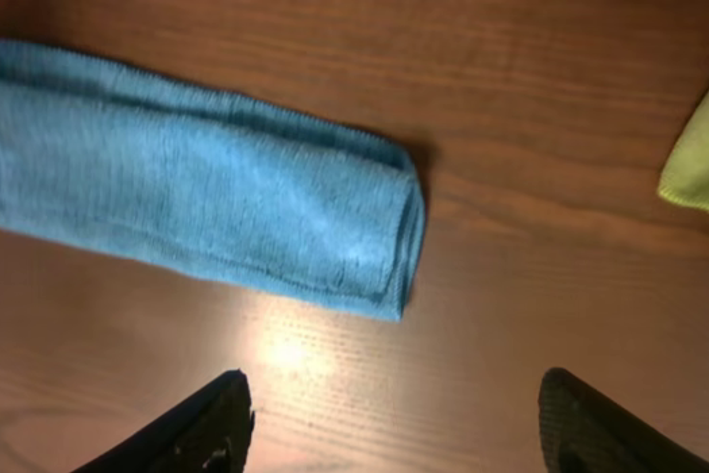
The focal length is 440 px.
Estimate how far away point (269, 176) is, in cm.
26.1
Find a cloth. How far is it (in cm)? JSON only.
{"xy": [130, 164], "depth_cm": 27.5}
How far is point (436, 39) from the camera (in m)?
0.243
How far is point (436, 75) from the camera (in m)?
0.246
